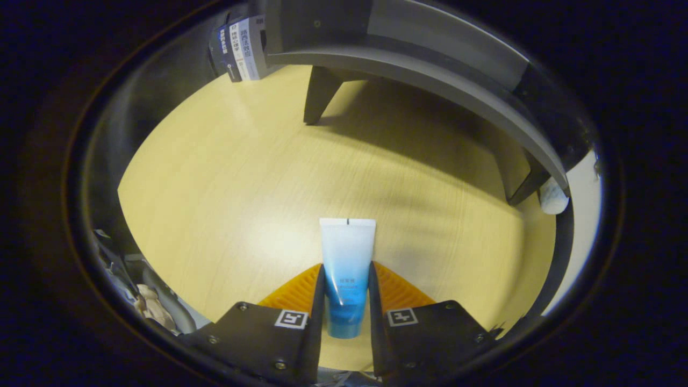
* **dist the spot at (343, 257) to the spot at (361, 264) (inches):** 0.7
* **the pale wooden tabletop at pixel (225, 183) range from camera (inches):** 7.1
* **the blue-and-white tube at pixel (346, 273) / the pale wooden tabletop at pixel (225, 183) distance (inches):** 7.3
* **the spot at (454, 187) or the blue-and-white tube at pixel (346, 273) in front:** blue-and-white tube at pixel (346, 273)
